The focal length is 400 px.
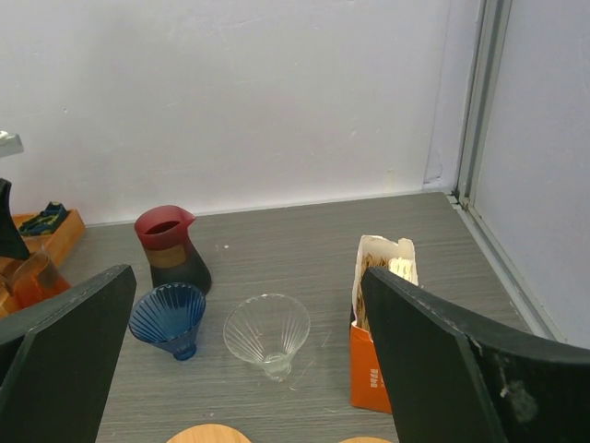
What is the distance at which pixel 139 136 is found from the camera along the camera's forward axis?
0.710 m

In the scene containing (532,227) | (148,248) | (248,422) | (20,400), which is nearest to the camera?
(20,400)

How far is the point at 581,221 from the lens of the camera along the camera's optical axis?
18.97 inches

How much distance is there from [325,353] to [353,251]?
0.647 ft

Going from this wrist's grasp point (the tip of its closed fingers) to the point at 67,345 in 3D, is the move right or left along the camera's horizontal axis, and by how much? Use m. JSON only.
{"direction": "left", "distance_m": 0.038}

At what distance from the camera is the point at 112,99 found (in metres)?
0.671

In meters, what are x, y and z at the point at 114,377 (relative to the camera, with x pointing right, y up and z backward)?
(-0.231, -0.200, -0.484)

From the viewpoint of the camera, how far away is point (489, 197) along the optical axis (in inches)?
27.24

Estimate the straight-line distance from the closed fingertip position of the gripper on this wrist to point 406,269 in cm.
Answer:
30.3

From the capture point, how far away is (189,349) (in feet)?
1.617

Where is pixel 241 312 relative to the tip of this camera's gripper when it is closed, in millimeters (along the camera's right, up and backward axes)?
(-45, -86, -312)

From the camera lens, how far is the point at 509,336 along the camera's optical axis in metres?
0.086

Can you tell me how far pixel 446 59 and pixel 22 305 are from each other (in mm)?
769

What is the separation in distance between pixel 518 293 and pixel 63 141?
79.7 cm

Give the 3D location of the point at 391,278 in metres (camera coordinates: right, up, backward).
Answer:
(0.030, -0.018, -0.130)

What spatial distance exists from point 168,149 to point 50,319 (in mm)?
685

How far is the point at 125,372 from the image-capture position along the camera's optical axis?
0.490 meters

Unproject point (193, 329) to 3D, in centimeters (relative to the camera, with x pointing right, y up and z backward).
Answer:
(-11.7, -12.4, -44.4)

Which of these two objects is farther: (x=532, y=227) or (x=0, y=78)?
(x=0, y=78)

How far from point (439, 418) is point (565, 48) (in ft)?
1.755

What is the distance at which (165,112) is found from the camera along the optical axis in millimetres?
688

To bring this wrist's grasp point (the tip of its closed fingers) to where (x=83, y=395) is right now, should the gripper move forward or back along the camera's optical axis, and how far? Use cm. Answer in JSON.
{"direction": "back", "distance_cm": 4.6}

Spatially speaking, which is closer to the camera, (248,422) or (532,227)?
(248,422)

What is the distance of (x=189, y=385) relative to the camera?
1.537ft

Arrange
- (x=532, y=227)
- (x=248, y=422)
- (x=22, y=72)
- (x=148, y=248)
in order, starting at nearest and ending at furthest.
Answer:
(x=248, y=422) < (x=148, y=248) < (x=532, y=227) < (x=22, y=72)

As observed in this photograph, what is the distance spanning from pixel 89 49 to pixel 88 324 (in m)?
0.668

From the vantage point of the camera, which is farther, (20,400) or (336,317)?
(336,317)
